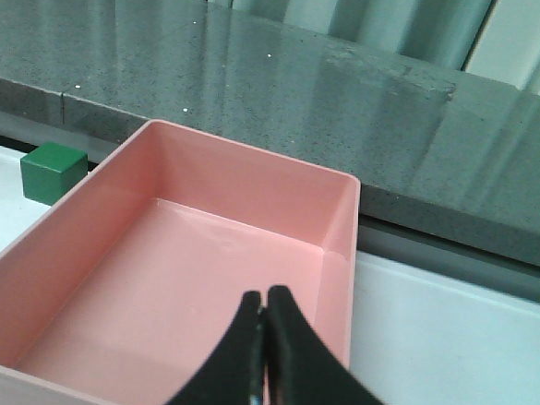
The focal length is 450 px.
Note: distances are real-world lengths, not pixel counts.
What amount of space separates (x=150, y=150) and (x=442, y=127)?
445 mm

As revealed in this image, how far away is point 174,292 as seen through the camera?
0.434 meters

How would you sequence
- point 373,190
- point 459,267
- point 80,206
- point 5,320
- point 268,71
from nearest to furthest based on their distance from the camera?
point 5,320 < point 80,206 < point 373,190 < point 459,267 < point 268,71

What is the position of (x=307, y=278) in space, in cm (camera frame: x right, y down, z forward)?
(4.1, 8.2, 48.9)

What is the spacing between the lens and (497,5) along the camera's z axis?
934mm

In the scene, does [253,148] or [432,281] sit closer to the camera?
[253,148]

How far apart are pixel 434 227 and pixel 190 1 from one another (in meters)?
0.766

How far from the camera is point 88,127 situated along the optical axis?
1.757 feet

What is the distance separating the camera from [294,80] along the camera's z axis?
2.396 feet

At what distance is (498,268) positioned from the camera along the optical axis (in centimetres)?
53.2

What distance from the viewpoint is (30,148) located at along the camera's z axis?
57.3 centimetres

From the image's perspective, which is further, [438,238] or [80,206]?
[438,238]

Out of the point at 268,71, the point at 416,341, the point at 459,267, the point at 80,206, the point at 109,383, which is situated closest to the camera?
the point at 109,383

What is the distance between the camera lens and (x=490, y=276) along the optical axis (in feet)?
1.771

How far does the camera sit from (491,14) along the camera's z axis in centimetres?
94.6

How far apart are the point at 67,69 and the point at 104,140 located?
0.381 ft

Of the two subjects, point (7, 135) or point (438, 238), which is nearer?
point (438, 238)

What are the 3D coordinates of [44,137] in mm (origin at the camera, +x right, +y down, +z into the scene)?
(-277, -79, 559)

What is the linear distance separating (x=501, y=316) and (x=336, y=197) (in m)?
0.228

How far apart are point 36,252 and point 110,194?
10.6cm

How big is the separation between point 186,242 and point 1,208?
0.198 m

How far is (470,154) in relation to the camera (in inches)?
24.80

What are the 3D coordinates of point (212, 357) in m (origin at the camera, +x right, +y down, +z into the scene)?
(-0.010, 0.028, 0.082)
